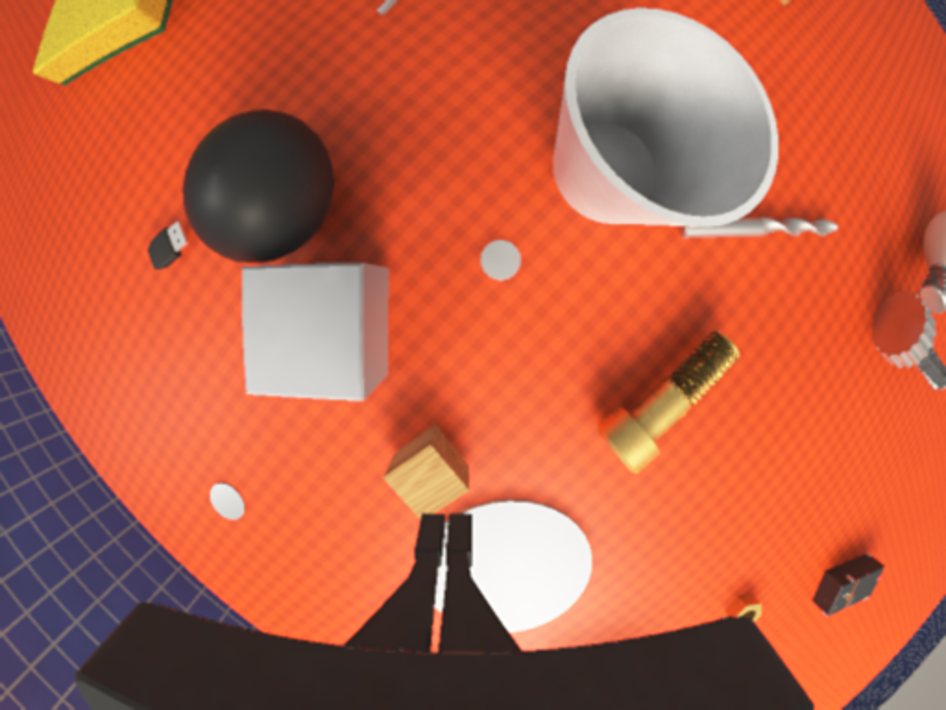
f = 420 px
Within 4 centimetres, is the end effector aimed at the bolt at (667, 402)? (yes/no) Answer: no
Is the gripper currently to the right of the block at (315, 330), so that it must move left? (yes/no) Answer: yes
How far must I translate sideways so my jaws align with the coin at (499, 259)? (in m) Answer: 0.021 metres right
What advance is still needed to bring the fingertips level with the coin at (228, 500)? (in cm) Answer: 6.5 centimetres
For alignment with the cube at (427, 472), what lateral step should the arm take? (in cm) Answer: 1.1 centimetres left
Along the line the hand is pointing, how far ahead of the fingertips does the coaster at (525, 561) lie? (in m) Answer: 0.064 metres
